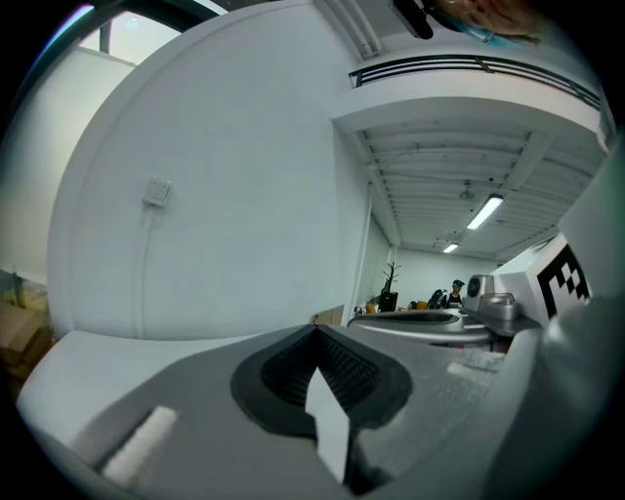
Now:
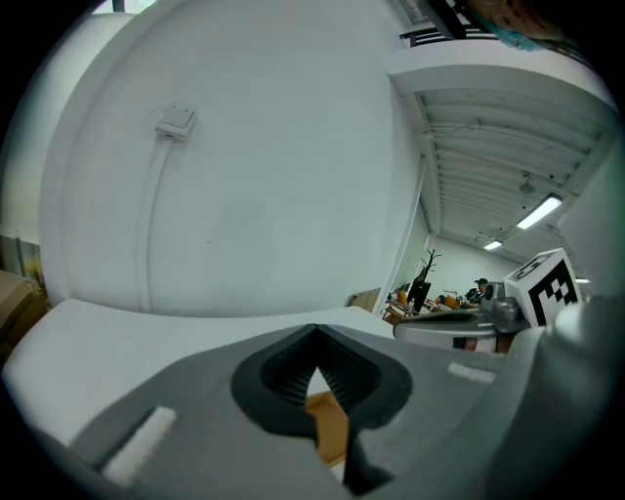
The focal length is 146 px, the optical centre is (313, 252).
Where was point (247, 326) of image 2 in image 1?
[221, 343]
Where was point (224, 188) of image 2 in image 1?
[196, 242]
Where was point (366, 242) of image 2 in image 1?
[320, 267]
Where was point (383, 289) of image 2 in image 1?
[347, 305]
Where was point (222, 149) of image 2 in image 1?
[192, 213]
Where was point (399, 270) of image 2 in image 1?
[362, 286]
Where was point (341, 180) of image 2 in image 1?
[288, 222]
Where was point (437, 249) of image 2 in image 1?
[398, 260]
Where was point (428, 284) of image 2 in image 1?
[395, 294]
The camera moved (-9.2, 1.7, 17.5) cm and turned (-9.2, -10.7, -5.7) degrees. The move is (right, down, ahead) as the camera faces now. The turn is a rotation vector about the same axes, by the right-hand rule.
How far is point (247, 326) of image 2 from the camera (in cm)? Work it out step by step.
Match in image 1: (221, 343)
Lens distortion: too large to triangulate
Estimated depth ≈ 38.1 cm
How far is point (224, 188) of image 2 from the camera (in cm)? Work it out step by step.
Match in image 1: (196, 242)
Lens distortion: too large to triangulate
Estimated depth ≈ 34.8 cm
